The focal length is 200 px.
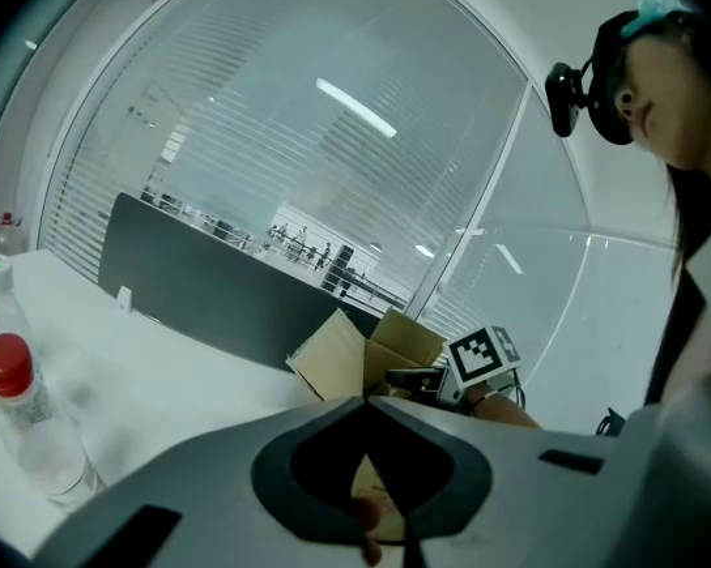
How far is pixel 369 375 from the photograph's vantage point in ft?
1.465

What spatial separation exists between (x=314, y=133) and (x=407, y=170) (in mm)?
266

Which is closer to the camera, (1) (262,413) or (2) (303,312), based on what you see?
(1) (262,413)

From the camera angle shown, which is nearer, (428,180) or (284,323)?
(284,323)

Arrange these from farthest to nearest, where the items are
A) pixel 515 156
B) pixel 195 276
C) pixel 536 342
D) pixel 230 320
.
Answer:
pixel 536 342 → pixel 515 156 → pixel 230 320 → pixel 195 276

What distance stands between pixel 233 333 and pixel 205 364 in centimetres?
9.7

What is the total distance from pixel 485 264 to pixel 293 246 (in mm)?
661

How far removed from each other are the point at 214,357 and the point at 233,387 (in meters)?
0.100

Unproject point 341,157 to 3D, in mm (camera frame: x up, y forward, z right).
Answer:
(326, 463, -37)

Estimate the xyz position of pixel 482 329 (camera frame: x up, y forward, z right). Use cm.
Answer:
(-5.5, 21.2, 15.7)

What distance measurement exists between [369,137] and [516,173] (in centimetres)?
63.9

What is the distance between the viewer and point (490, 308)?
2.360 feet

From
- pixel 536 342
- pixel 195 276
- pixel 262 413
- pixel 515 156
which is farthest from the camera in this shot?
pixel 536 342

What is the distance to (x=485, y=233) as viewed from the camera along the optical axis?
62.0 centimetres

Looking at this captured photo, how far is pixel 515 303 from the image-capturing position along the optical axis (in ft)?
2.554

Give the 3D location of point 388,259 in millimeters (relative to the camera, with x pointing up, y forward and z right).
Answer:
(73, 565, 96)

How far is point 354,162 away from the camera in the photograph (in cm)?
47.4

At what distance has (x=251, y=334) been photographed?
0.438 metres

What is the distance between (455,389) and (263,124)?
2.141 ft

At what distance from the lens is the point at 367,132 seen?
0.459 metres

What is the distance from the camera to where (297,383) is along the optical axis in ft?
1.563

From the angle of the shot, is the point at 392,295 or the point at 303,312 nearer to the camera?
the point at 303,312

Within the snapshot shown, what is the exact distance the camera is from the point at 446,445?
49 mm
